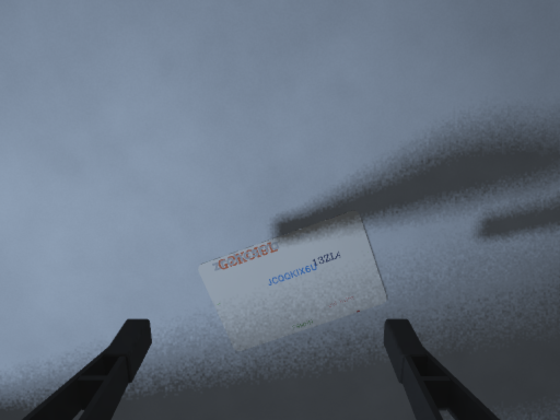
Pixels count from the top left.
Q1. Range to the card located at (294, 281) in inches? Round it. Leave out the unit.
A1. 8

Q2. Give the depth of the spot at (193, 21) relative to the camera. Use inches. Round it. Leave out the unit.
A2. 7

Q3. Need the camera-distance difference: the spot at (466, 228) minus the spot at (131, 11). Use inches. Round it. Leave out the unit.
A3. 1

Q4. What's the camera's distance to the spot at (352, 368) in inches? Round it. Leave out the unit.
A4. 9

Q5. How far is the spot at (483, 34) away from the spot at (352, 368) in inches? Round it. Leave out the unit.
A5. 7

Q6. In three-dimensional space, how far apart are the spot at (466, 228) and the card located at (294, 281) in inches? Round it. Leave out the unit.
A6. 4

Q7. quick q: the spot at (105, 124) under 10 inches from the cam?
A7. yes

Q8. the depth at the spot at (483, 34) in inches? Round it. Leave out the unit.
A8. 7

